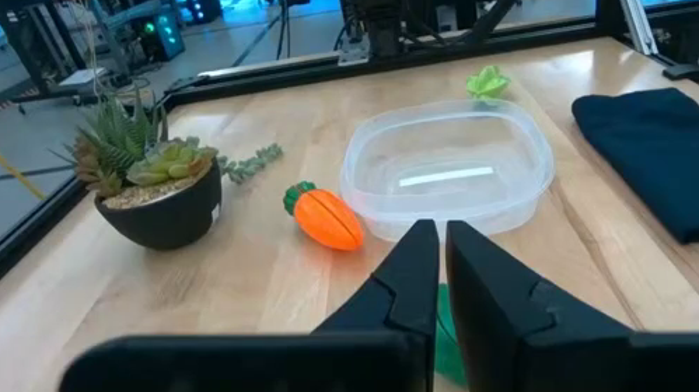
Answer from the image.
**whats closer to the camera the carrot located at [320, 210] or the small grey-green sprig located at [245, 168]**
the carrot

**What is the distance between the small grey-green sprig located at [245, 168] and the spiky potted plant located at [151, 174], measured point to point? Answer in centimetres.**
13.0 cm

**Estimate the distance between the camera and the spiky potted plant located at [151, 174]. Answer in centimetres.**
37.4 cm

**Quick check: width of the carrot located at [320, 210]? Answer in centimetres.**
3.8 cm

